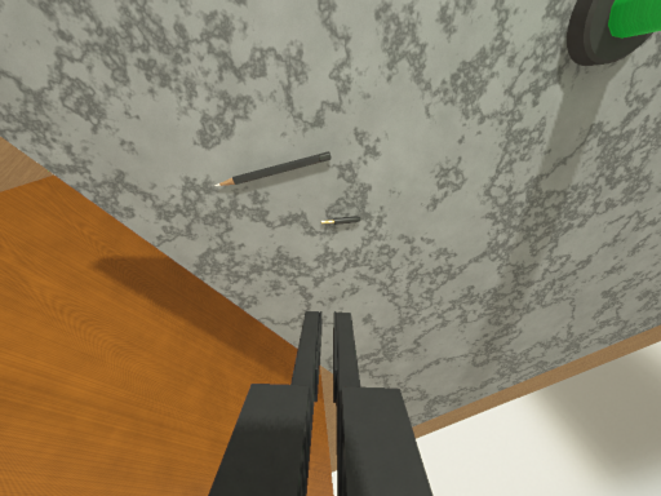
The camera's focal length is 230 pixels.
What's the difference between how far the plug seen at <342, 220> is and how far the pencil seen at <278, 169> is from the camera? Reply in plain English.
Along the optical axis, the plug seen at <342, 220> is offset behind the pencil seen at <278, 169> by 1.8 inches.

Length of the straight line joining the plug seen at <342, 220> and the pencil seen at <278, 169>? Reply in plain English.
As the crow flies, the plug seen at <342, 220> to the pencil seen at <278, 169> is 4.0 inches.

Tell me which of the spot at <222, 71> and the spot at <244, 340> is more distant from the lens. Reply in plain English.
Ranking the spot at <222, 71> and the spot at <244, 340> by depth, the farther comes out as the spot at <244, 340>.

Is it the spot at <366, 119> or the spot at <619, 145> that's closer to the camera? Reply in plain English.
Checking the spot at <366, 119> against the spot at <619, 145>, the one with less depth is the spot at <366, 119>.

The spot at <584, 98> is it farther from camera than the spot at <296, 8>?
Yes.

